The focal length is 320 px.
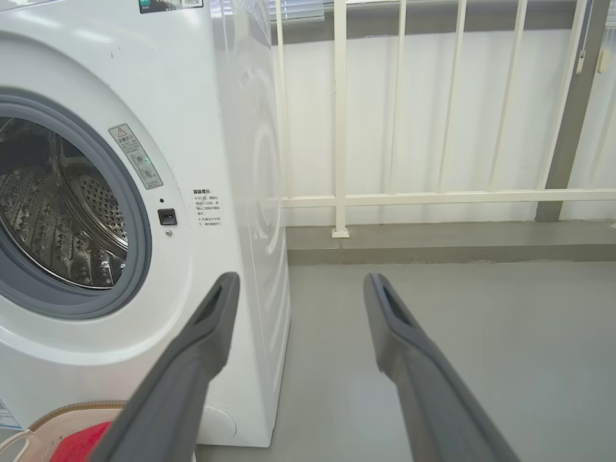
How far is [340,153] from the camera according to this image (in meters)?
1.20

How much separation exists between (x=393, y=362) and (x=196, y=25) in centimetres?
34.1

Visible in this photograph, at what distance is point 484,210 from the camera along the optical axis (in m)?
1.37

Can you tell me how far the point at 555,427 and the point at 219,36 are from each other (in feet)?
2.67

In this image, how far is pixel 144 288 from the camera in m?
0.43

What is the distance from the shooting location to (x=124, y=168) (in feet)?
1.23

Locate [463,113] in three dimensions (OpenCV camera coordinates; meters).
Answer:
(0.571, -0.435, 1.240)

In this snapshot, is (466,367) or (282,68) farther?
(282,68)

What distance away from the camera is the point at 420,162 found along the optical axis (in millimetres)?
1282

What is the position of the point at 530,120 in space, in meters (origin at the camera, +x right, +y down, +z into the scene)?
(0.822, -0.410, 1.244)

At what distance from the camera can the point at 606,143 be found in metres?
1.25

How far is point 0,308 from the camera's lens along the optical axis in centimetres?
45.3

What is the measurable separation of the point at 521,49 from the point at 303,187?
90.6cm

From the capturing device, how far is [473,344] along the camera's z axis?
787 millimetres

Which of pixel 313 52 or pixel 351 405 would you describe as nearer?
pixel 351 405

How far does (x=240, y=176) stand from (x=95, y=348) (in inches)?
14.56

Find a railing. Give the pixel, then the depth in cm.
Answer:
(337, 116), 115.8 cm

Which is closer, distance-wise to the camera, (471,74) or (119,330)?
(119,330)
